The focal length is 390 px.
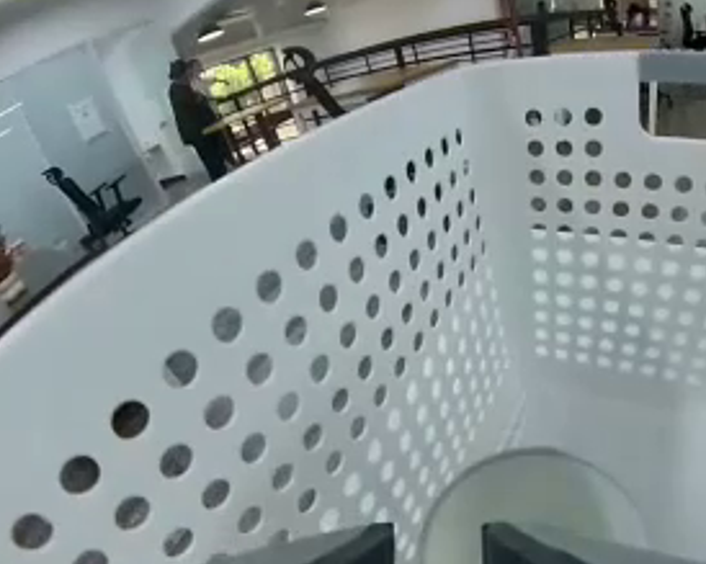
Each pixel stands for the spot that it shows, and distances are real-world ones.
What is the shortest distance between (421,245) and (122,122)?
18.365ft

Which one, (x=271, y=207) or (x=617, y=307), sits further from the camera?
(x=617, y=307)

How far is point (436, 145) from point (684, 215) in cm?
12.8

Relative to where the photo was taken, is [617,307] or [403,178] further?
[617,307]

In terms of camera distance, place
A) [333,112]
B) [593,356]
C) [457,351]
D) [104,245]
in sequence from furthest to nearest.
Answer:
[104,245], [333,112], [593,356], [457,351]

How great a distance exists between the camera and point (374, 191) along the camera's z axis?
0.440ft

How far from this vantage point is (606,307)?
19.6 cm

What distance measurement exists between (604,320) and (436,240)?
125 mm

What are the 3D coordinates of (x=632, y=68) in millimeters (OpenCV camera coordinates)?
(116, -100, 136)

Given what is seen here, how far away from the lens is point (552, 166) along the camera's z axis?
17.8 cm

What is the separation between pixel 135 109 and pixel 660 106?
19.796ft

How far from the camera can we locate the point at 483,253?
20.3 cm

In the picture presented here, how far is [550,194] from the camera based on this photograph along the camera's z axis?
7.33 inches

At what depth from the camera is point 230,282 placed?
0.096 m

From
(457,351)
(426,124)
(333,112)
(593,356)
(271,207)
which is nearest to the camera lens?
(271,207)

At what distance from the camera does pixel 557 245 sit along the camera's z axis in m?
0.197

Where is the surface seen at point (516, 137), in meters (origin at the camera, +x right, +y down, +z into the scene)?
(0.080, -0.076, 0.183)

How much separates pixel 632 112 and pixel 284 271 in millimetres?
165

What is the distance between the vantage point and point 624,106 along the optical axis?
14.5 cm

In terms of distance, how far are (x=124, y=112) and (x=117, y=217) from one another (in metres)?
1.615

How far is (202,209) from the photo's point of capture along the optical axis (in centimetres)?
9.1

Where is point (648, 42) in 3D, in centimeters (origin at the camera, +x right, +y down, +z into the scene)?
(221.2, -204.5, 235.9)

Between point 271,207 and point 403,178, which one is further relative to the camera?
point 403,178
